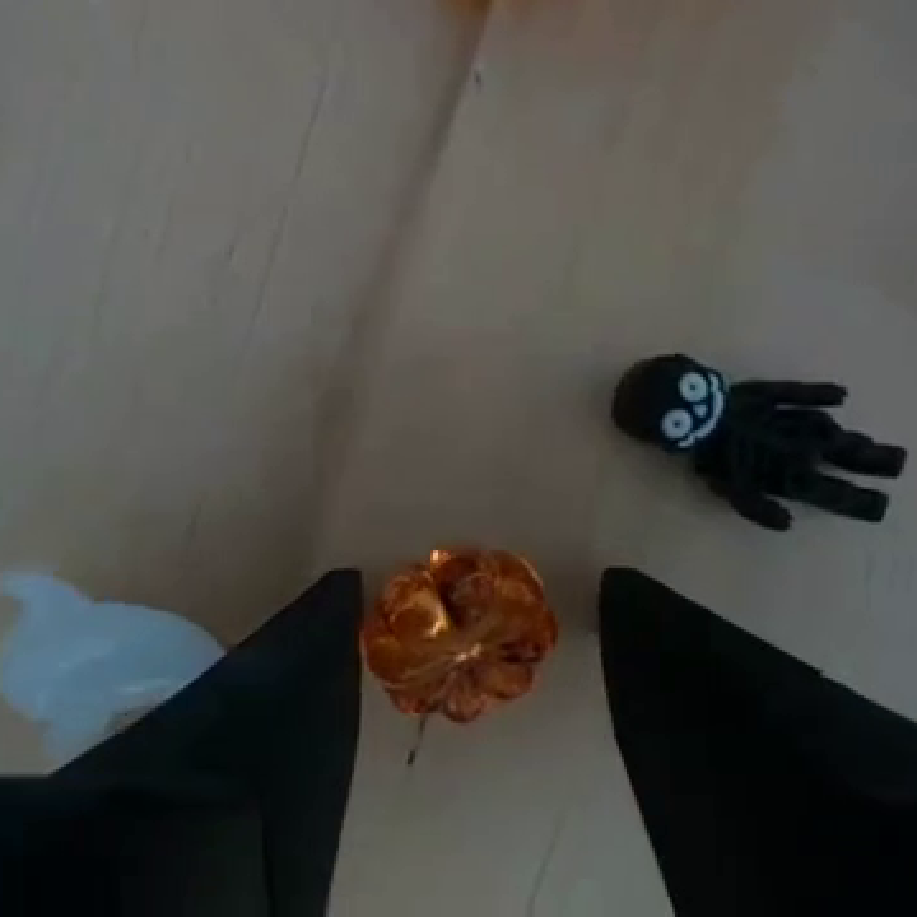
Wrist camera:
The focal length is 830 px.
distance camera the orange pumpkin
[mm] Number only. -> 98
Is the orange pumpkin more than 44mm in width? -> nope
